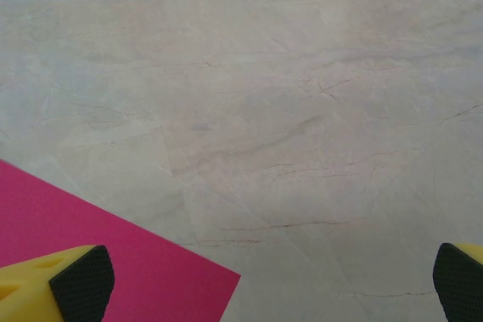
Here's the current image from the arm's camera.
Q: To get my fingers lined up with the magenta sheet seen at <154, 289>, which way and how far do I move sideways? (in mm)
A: left 54 millimetres
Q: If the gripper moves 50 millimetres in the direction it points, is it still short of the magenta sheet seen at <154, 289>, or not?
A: no
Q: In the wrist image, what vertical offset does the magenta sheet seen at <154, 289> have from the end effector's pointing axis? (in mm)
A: down 58 millimetres
